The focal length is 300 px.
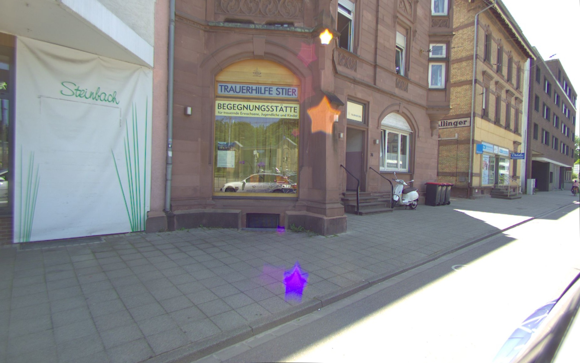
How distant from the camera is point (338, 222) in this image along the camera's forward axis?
6915 millimetres

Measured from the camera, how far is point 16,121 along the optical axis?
189 inches

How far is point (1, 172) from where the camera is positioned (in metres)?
5.24

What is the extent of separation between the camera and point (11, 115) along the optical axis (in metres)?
4.88

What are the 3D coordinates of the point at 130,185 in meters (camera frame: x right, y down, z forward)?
(-3.13, 0.14, 6.02)

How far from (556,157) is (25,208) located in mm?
53256

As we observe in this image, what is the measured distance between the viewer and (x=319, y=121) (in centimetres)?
702

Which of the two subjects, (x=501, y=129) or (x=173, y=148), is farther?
(x=501, y=129)

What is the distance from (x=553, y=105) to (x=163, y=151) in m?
47.9

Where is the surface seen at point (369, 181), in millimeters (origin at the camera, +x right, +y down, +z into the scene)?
(3193, 109, 11475)

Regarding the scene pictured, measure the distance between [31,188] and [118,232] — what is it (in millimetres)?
1548

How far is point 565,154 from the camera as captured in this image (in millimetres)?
45104

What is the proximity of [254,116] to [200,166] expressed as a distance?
73.9 inches

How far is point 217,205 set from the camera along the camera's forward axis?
708 cm

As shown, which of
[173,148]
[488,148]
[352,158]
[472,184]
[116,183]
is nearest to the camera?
[116,183]

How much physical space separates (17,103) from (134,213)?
2.55 meters

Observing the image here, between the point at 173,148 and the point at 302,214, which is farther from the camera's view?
the point at 302,214

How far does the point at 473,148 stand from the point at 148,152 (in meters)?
20.1

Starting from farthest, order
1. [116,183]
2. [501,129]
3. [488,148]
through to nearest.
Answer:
[501,129], [488,148], [116,183]

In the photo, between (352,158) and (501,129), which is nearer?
(352,158)

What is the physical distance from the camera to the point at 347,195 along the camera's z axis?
34.2 ft

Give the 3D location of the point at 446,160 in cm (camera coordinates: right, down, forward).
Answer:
(1110, -118, 2081)

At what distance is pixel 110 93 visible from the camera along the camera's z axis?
5726 millimetres
